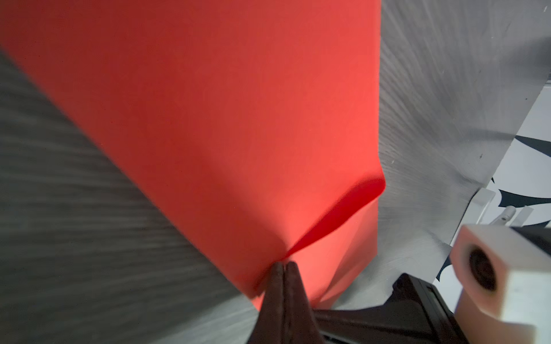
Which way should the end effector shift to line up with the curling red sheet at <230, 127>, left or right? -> Aligning the TCP with the curling red sheet at <230, 127> requires a shift to the left.
